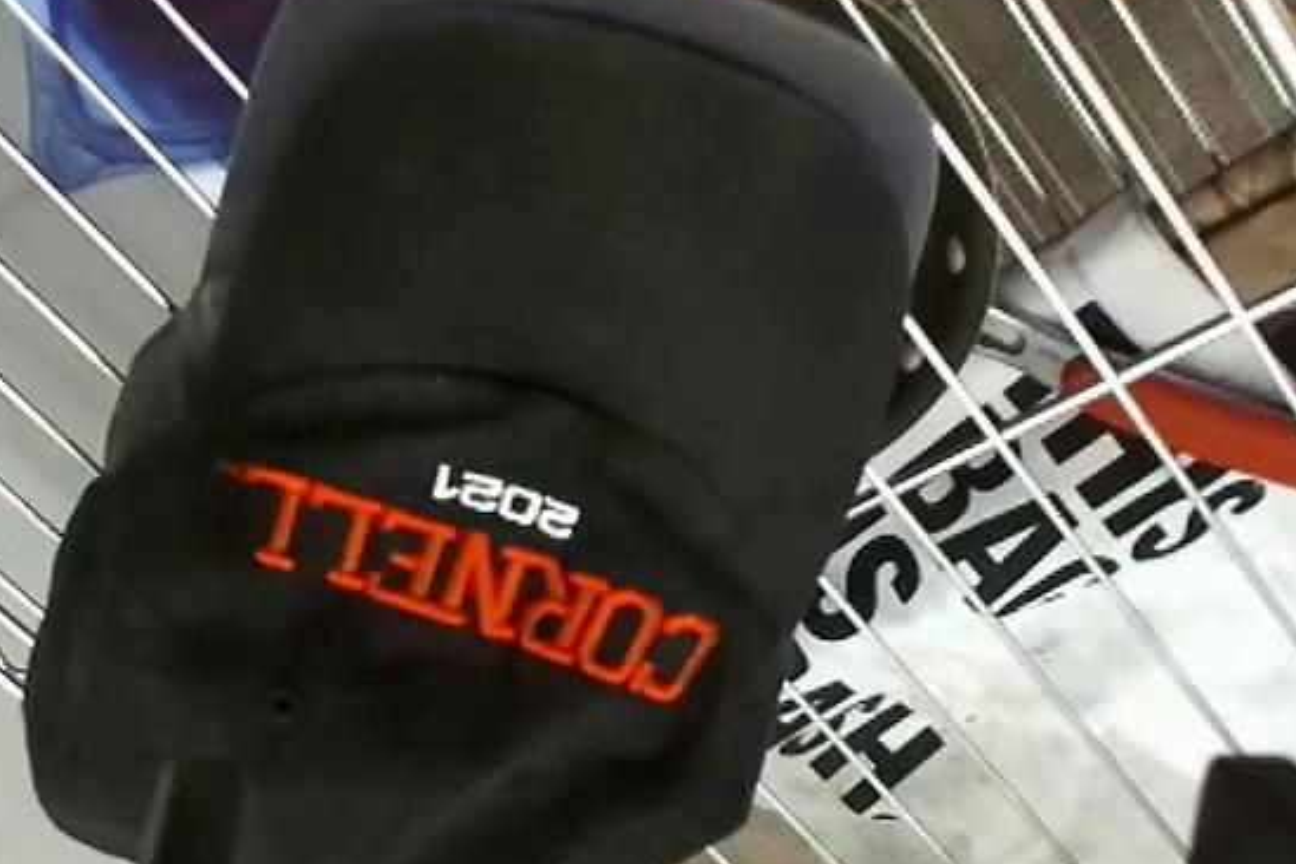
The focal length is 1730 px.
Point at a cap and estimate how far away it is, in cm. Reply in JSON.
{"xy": [494, 409], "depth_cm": 36.5}
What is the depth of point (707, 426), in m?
0.37
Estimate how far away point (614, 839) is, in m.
0.39
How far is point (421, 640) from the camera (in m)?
0.38
